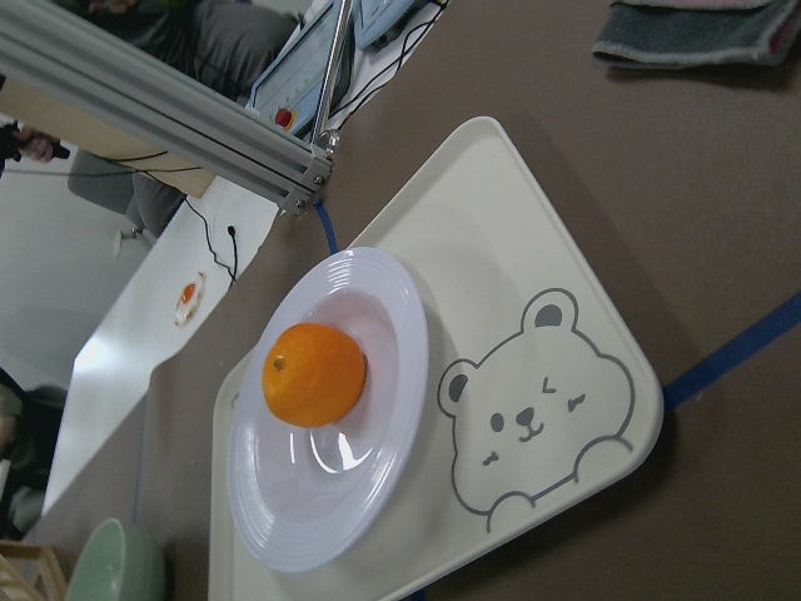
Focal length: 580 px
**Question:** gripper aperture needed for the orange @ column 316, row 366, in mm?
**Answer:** Approximately 71 mm

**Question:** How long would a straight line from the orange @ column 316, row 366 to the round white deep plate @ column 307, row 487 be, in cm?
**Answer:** Approximately 10.6 cm

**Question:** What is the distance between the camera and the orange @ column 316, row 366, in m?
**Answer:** Approximately 0.389 m

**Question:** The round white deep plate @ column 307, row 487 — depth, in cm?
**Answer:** Approximately 43.2 cm

